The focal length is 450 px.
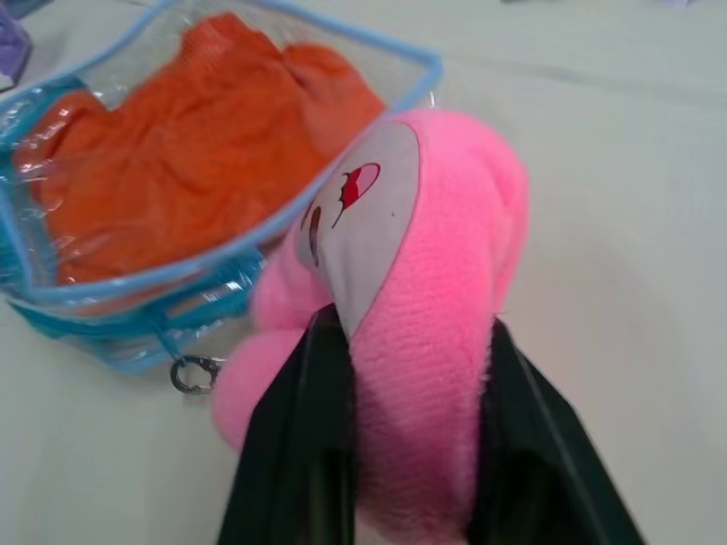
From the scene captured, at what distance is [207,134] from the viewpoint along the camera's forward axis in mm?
236

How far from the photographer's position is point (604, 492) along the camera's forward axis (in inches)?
2.23

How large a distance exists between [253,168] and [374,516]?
181 mm

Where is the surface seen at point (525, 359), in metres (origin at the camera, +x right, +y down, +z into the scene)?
(0.025, 0.013, 0.066)

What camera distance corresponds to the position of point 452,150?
8.1cm

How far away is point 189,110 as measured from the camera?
249 millimetres

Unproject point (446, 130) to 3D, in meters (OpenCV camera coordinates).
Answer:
(0.017, -0.027, 0.086)

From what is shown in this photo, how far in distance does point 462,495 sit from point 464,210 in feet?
0.139

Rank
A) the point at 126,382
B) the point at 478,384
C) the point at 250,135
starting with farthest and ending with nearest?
the point at 250,135 → the point at 126,382 → the point at 478,384

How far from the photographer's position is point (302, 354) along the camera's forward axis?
6.8 centimetres

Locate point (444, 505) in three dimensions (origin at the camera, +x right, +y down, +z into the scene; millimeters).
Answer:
(12, 33, 63)

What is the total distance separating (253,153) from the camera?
22.1 centimetres

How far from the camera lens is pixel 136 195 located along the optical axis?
8.60 inches

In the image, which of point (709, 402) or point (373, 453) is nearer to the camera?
point (373, 453)

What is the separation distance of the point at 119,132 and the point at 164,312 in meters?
0.130

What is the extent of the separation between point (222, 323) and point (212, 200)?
2.44 inches

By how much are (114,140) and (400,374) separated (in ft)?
0.811

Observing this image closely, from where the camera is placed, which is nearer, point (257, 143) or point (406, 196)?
point (406, 196)

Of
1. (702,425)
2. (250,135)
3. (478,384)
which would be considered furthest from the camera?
(250,135)

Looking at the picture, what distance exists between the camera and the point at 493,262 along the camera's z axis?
0.073m

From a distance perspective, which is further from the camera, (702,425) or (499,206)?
(702,425)

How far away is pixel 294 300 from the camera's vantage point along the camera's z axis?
11.3 cm

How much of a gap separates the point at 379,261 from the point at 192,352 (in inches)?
5.14
